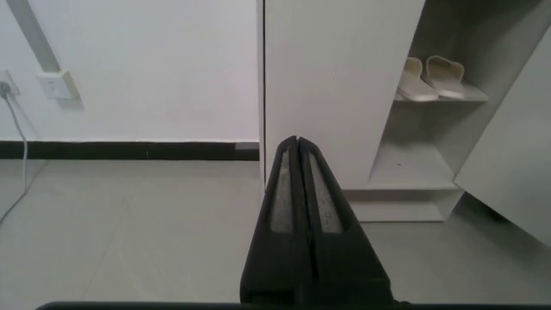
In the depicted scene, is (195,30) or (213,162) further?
(213,162)

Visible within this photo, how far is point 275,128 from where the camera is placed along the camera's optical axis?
564 mm

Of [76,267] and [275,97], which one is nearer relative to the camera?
[275,97]

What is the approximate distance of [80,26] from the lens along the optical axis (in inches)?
27.59

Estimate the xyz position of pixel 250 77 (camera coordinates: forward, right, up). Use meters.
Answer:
(0.787, -0.065, 0.229)

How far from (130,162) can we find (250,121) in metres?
0.43

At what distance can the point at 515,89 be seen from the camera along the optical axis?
1.738ft

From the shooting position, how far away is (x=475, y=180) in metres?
0.65

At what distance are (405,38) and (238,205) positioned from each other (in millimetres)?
585

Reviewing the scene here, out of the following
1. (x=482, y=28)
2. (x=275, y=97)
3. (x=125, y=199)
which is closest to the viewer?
(x=275, y=97)

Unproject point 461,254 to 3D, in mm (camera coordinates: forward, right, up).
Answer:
(722, 486, -245)

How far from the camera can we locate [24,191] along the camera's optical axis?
2.814 ft

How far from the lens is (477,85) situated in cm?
64.2

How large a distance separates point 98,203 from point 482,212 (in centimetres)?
112.8

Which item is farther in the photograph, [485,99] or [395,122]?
[395,122]

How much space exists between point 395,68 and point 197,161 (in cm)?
66.8

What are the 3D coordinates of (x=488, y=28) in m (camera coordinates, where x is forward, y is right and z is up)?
(0.613, 0.471, 0.286)

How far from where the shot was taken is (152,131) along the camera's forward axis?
89.8 cm

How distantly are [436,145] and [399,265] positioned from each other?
1.171ft

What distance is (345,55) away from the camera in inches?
18.75

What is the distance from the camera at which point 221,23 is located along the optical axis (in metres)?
0.70

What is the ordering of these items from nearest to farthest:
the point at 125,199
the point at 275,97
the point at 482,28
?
the point at 275,97 → the point at 482,28 → the point at 125,199

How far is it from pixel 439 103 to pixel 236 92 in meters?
0.58
